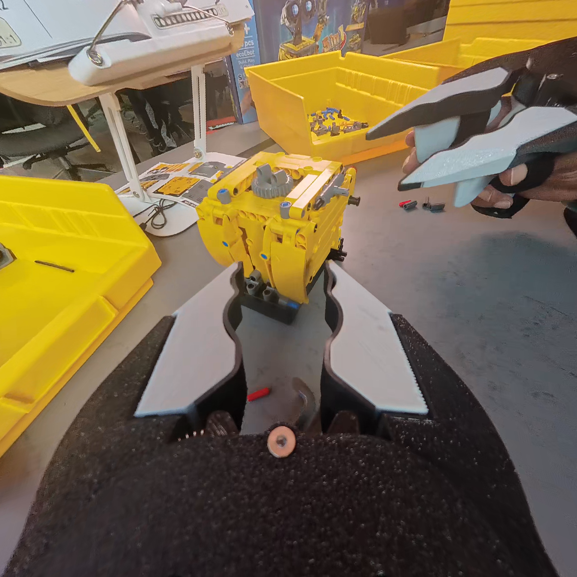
Measured from the camera, the spot at 319,33 is 51.0 cm away.
In this image, the spot at 504,8 is behind the spot at 399,333 by roughly 38.6 cm.
Between the spot at 53,239 and the spot at 345,80, the one closer to the camera is the spot at 53,239.
From the lens, the spot at 216,35 is about 28.3 cm away.
The 3D distance between the spot at 504,8 and the spot at 467,32 comes to 6.1 cm.
Seen from the camera, the spot at 467,32 lies at a depth of 52.1 cm.
